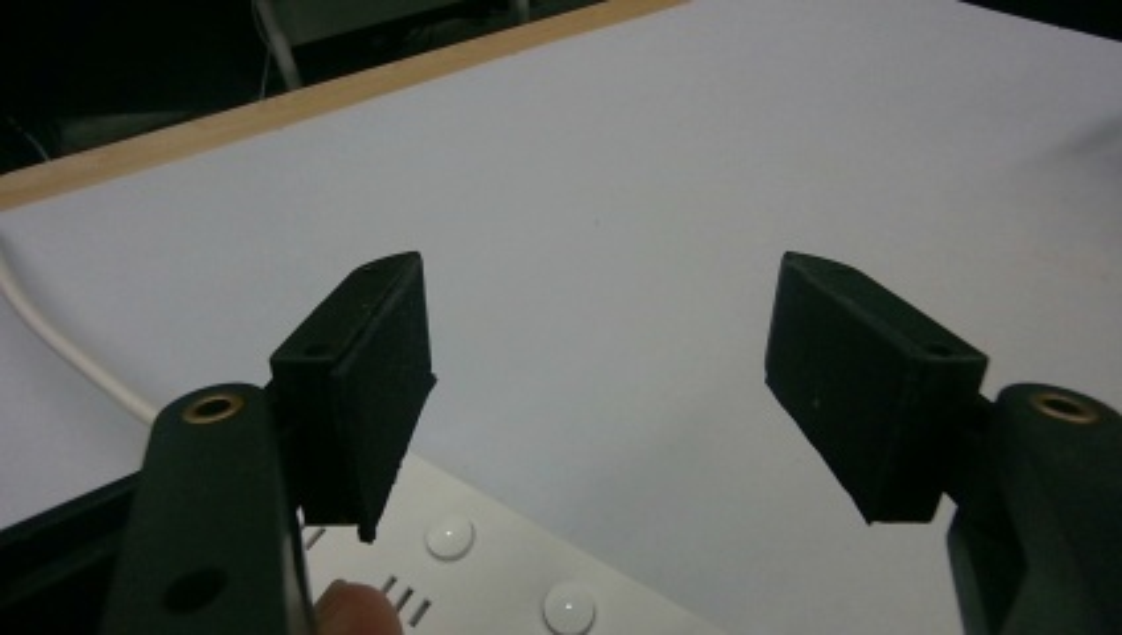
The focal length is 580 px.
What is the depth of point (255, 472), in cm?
6.1
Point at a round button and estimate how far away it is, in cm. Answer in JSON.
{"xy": [570, 601], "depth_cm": 16.2}
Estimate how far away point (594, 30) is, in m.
0.551
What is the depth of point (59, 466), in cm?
23.1
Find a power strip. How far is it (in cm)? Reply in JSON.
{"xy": [477, 575], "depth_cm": 16.9}
